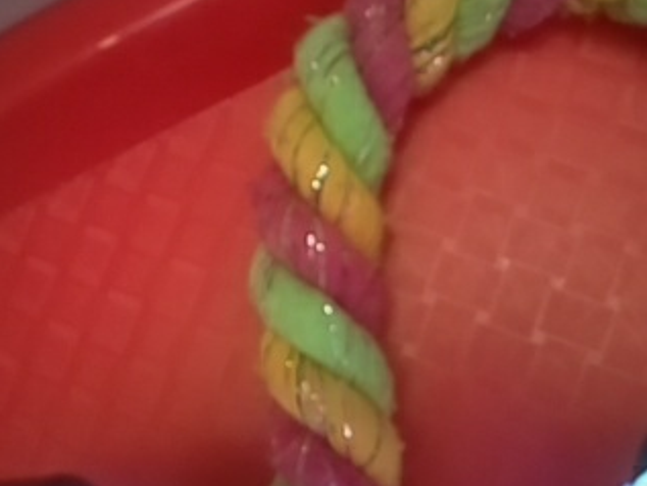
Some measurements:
[request] Estimate the camera's range to pixel x=441, y=378. Answer in millimeters. Format: JSON
[reply] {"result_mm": 96}
[request] Camera-to-pixel x=443, y=403 range? Answer in millimeters. Format: JSON
[reply] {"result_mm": 95}
[request] Give me the range from the camera to pixel x=313, y=45. Answer in millimeters. Format: JSON
[reply] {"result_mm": 94}
[request] What is the distance between pixel x=419, y=190 and pixel x=643, y=233, measured point to point? Answer in millimeters. Format: JSON
[reply] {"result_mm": 33}
